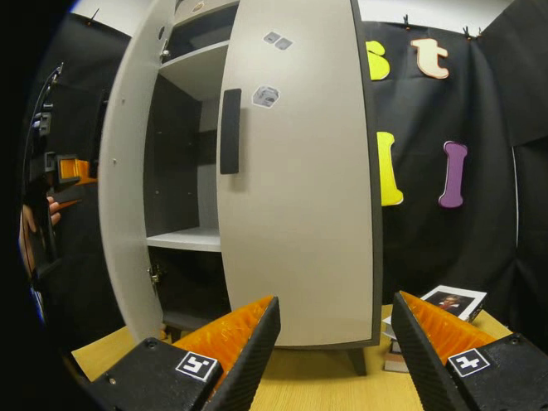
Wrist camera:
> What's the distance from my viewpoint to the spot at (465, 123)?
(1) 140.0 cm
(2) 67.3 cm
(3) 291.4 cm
2
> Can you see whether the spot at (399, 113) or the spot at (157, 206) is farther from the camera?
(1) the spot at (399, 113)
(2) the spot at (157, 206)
1
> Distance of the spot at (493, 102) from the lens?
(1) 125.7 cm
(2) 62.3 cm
2
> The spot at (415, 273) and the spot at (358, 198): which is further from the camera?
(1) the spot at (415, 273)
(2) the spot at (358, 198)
1
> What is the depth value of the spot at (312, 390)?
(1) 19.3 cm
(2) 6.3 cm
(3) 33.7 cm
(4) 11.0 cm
3
